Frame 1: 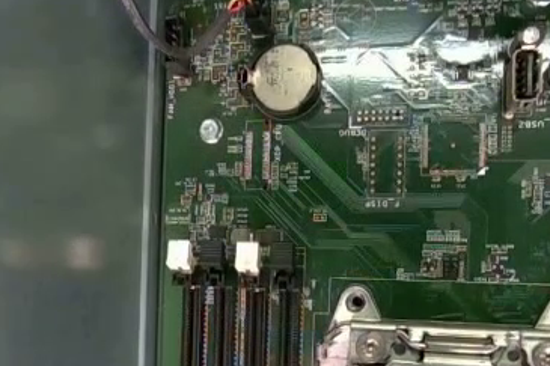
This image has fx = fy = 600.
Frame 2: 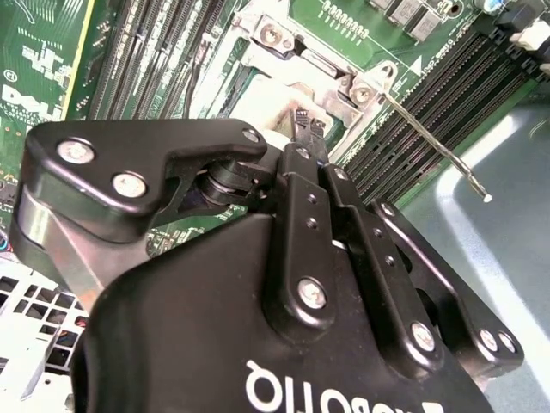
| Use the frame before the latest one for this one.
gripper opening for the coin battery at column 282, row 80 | 21mm |
